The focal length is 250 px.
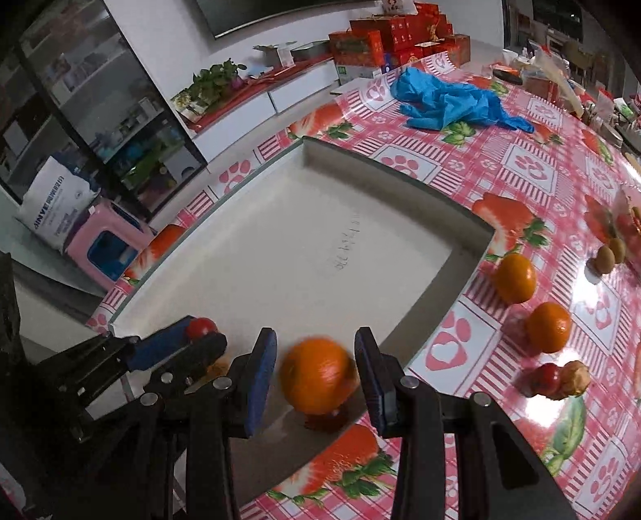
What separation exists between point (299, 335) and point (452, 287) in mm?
116

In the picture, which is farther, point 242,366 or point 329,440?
point 329,440

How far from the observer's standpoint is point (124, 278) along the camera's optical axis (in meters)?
0.210

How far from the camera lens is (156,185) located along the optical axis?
1157 millimetres

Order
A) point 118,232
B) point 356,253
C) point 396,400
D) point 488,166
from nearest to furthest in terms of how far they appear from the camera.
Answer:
point 396,400, point 356,253, point 488,166, point 118,232

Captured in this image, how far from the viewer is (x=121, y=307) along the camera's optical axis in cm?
19.2

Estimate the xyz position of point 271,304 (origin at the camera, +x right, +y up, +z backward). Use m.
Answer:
(-0.038, -0.034, -0.192)

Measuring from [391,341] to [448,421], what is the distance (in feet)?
0.319

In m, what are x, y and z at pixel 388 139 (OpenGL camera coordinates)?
(0.083, 0.146, -0.274)

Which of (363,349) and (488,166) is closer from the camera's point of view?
(363,349)

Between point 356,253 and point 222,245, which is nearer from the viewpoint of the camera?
point 356,253

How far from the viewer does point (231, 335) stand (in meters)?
0.186

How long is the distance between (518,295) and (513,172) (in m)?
0.165

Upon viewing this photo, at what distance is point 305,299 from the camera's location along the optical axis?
0.188 m

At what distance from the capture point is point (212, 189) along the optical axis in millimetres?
240

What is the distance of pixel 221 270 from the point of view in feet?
0.731

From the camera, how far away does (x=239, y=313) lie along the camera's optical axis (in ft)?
0.638

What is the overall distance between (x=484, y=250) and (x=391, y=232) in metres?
0.078

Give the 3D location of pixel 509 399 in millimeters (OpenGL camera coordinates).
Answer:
(130, -92, -115)

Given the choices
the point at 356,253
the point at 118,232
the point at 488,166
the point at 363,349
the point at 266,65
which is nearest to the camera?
the point at 363,349

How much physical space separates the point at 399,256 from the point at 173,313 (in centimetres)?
21.1

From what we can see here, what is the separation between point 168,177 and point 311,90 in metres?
1.112

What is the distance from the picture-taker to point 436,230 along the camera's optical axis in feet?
0.618
